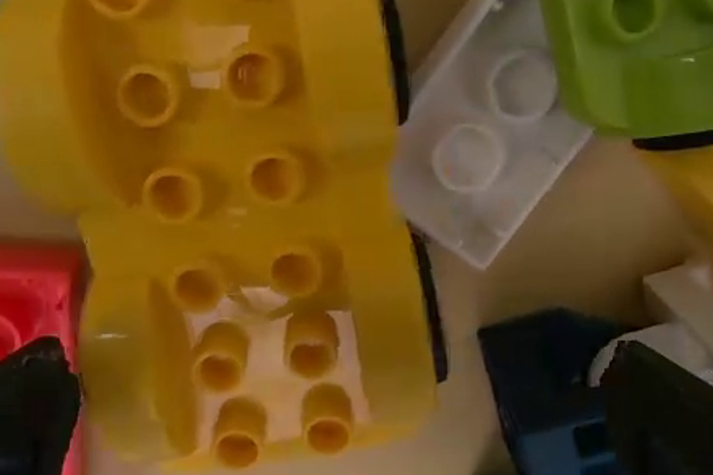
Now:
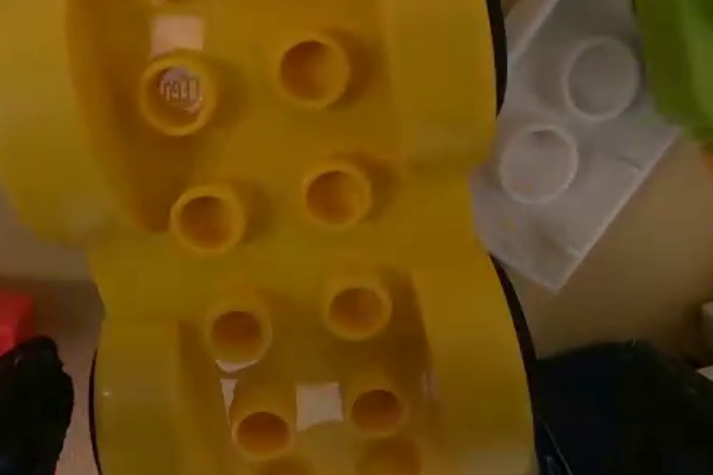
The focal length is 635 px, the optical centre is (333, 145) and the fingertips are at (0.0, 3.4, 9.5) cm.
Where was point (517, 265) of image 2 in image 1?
[449, 244]
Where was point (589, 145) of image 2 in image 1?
[514, 141]
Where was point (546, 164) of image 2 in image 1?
[476, 158]
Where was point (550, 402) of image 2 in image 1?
[494, 360]
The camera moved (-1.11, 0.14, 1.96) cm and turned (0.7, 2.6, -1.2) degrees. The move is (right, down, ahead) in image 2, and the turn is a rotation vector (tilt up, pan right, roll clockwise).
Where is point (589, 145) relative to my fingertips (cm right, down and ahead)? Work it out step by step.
Match in image 1: (514, 141)
Lens distortion: small
Without the rotation = (514, 141) rotated by (-0.7, -2.6, 1.2) degrees = (483, 152)
Disparity in x = 483 - 589 = -106 px
Pixels from centre = 483 - 333 = 150 px
Depth = (focal length × move right - pixels from centre × move ahead) / disparity = (635 × (-1.11) - 150 × 1.96) / (-106) = (-704.85 - 294) / (-106) = -998.85 / (-106) = 9.4 cm
Right of the camera = (x - centre x) × depth / focal length = (589 - 333) × 9.4 / 635 = 3.8 cm
Down from the camera = (y - centre y) × depth / focal length = (145 - 145) × 9.4 / 635 = 0.0 cm
Offset = (right, down, depth) - fingertips = (3.8, 0.0, 9.4) - (0.0, 3.4, 9.5) = (3.8, -3.4, -0.1) cm
If I closed now, would that point be between the fingertips? no
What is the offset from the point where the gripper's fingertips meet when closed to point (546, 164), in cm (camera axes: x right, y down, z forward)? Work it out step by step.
Match in image 1: (476, 158)
Lens distortion: small
Without the rotation = (476, 158) rotated by (-0.7, -2.6, 1.2) degrees = (446, 168)
Disparity in x = 446 - 546 = -100 px
Pixels from centre = 446 - 333 = 113 px
Depth = (focal length × move right - pixels from centre × move ahead) / disparity = (635 × (-1.11) - 113 × 1.96) / (-100) = (-704.85 - 221.48) / (-100) = -926.33 / (-100) = 9.3 cm
Right of the camera = (x - centre x) × depth / focal length = (546 - 333) × 9.3 / 635 = 3.1 cm
Down from the camera = (y - centre y) × depth / focal length = (164 - 145) × 9.3 / 635 = 0.3 cm
Offset = (right, down, depth) - fingertips = (3.1, 0.3, 9.3) - (0.0, 3.4, 9.5) = (3.1, -3.1, -0.2) cm
If I closed now, would that point be between the fingertips? no
